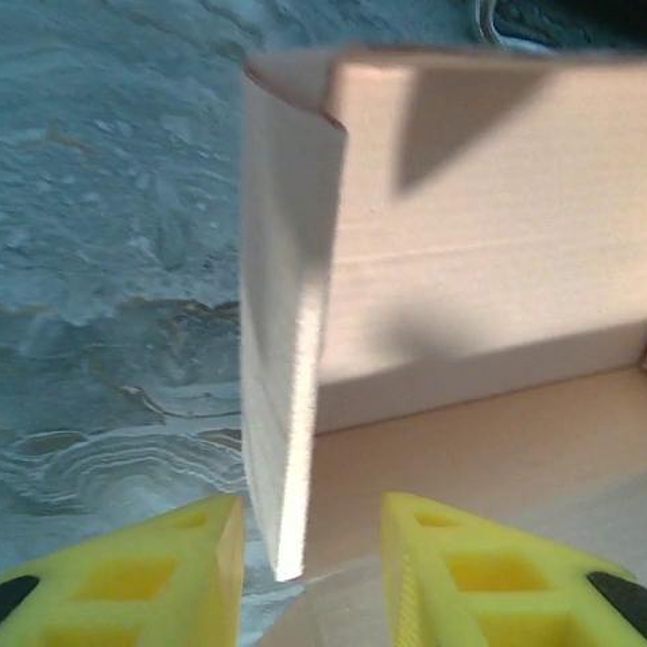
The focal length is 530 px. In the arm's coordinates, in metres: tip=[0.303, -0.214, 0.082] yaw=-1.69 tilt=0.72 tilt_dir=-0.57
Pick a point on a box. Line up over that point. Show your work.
Box: pixel (485, 235)
Where the gripper would land: (288, 513)
Offset right in the image ≈ 0.057 m
Offset up in the image ≈ 0.066 m
Image right, in the arm's axes = (cos(yaw), sin(yaw)) = (cos(-1.69), sin(-1.69)) = (-0.119, -0.993)
Image up, in the arm's axes = (-sin(yaw), cos(yaw)) = (0.993, -0.119)
Move = offset right * image right + offset up * image up = 0.057 * (-0.119, -0.993) + 0.066 * (0.993, -0.119) = (0.059, -0.064) m
Target = tip + move = (0.303, -0.214) + (0.059, -0.064) = (0.362, -0.278) m
Distance to move = sqrt(0.059^2 + (-0.064)^2) = 0.087 m
Lined up before the move (within 0.02 m)? 0.087 >= 0.02, so no
